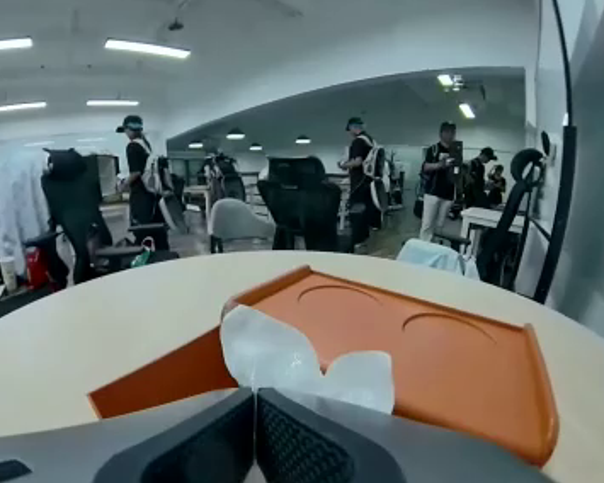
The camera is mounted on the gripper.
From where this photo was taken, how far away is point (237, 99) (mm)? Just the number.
4435
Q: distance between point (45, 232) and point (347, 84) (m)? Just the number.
3.577
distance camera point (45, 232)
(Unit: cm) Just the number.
99.1
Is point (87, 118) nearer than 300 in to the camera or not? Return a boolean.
True
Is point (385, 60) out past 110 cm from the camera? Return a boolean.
True
